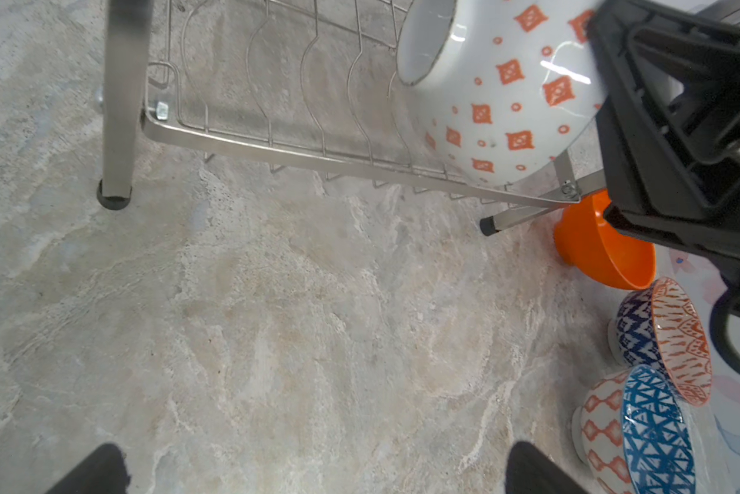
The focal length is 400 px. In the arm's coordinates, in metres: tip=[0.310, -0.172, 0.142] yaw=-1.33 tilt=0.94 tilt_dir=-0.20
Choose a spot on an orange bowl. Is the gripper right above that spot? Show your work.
Orange bowl: at (617, 273)
Spot straight below the gripper: (188, 421)
Offset right in the picture ≈ 0.356 m
Offset up in the picture ≈ 0.104 m
Picture right, in the arm's axes = (cos(yaw), sin(yaw)) = (cos(-1.33), sin(-1.33)) = (0.238, -0.971)
Picture up, in the arm's axes = (-sin(yaw), cos(yaw)) = (0.971, 0.238)
Move = offset right × picture right + offset up × picture up = 0.356 × (0.238, -0.971) + 0.104 × (0.971, 0.238) = (0.186, -0.321) m
Target = tip + move = (0.310, -0.172) + (0.186, -0.321) = (0.496, -0.493) m
Length of the move = √(0.186² + (-0.321)²) = 0.371 m
Lined up (within 0.02 m)? 0.371 ≥ 0.02, so no
